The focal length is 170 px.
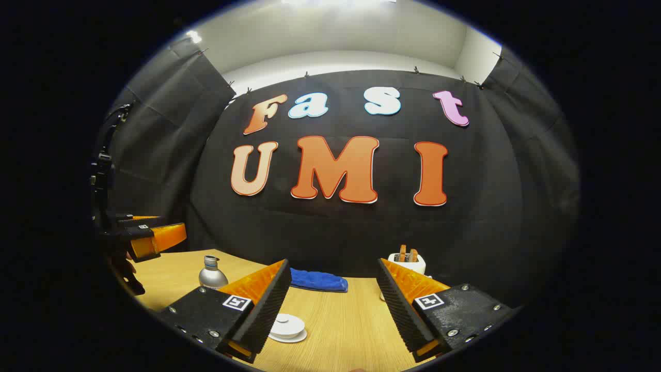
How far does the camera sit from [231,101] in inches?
41.09

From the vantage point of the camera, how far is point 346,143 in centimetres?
68.0

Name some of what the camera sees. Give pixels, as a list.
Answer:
- bottle (211, 274)

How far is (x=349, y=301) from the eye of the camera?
402 mm

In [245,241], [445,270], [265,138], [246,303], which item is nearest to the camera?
[246,303]

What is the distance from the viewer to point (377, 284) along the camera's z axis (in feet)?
1.737

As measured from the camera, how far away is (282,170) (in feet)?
2.422

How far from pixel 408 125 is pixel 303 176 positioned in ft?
1.752

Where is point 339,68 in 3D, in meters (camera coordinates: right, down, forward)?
(0.050, -1.013, 0.890)

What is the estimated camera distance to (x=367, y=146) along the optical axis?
25.39 inches

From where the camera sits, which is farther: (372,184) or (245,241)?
(245,241)

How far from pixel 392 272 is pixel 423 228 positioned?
53.5 centimetres

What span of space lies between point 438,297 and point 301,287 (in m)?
0.564

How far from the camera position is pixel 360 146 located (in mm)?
654

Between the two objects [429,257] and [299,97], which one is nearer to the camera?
[429,257]

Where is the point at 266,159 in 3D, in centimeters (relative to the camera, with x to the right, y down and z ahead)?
(-33.1, -17.6, 77.1)

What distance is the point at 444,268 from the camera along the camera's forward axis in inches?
19.42

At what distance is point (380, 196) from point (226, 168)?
0.856m
